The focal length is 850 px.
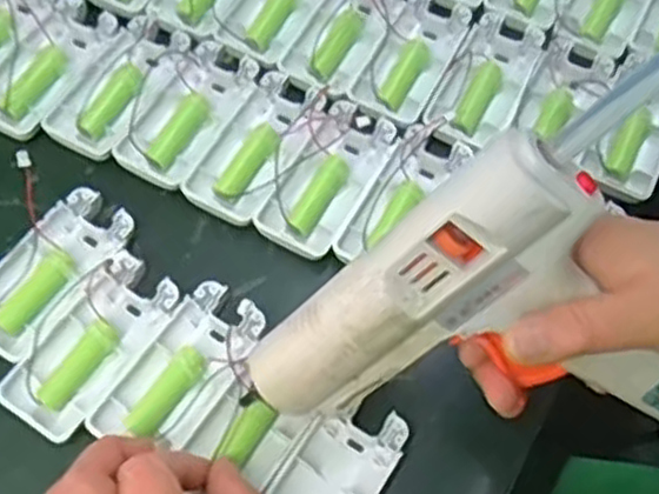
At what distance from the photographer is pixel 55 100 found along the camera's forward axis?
0.503m

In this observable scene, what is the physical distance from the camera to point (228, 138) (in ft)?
1.628

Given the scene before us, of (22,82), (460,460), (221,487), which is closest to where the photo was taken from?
(221,487)

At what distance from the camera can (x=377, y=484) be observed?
1.350ft

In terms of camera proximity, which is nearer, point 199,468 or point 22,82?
point 199,468

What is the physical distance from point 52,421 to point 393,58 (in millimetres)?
289

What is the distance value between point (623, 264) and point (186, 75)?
0.967 ft

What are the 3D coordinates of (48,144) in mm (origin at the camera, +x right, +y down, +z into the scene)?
(-161, -59, 500)

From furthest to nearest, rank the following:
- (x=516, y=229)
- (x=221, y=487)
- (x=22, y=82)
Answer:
(x=22, y=82) → (x=221, y=487) → (x=516, y=229)

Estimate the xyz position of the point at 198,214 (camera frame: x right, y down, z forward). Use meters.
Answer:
(-0.073, -0.018, 0.482)

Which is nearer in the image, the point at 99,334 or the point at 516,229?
the point at 516,229

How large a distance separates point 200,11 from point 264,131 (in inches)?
3.90

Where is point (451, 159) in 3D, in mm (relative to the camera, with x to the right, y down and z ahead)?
(70, -51, 491)

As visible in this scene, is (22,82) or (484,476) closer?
(484,476)

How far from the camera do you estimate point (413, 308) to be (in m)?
0.346

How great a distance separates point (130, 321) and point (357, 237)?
0.422ft

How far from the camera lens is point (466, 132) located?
1.627 ft

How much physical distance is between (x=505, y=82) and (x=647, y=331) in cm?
23.7

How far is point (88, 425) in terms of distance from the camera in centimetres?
42.1

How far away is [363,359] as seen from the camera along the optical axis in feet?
1.190

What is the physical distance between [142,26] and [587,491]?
1.365 ft

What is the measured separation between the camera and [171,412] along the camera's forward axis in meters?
0.426

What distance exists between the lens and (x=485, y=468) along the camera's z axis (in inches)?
16.71
